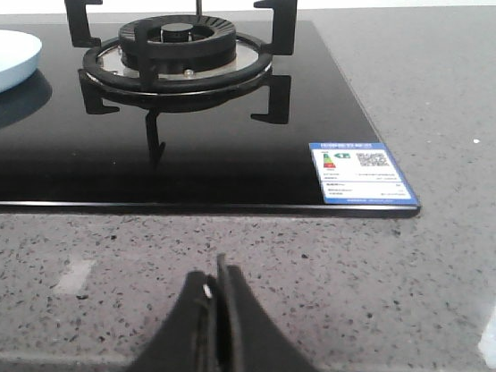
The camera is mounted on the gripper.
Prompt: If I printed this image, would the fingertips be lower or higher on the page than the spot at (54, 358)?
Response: The fingertips are higher in the image.

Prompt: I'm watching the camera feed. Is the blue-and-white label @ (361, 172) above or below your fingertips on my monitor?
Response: In the camera image, the blue-and-white label @ (361, 172) is above the fingertips.

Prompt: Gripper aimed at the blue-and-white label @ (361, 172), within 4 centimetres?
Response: no

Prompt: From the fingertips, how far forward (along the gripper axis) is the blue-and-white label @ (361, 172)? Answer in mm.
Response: It's 138 millimetres.

